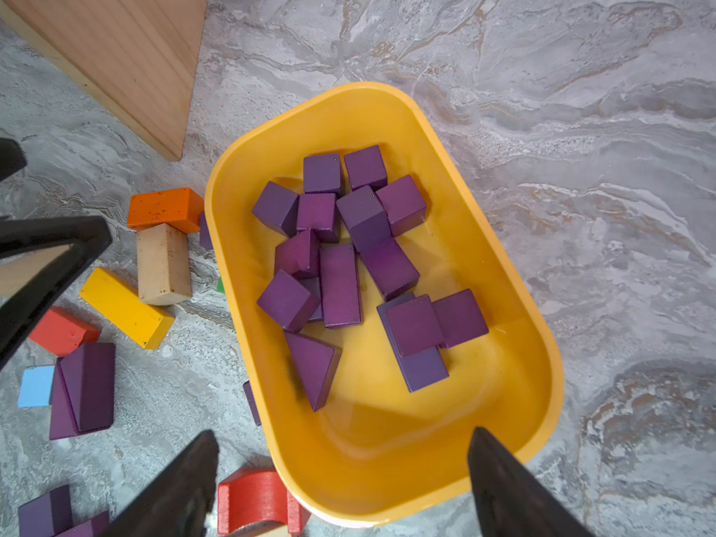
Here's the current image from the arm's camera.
[INFO] forward TCP travel left to the storage bin at pixel x=398, y=429: 9.0 cm
[INFO] the storage bin at pixel x=398, y=429 horizontal side vs hand: Right
